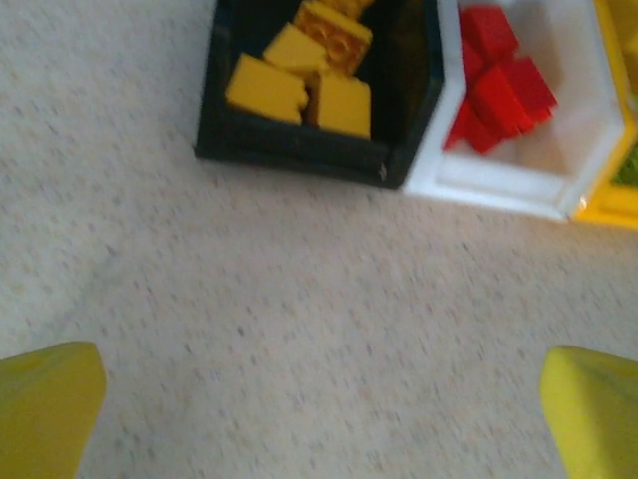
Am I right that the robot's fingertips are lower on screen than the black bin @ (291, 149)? yes
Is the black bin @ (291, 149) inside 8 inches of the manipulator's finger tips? yes
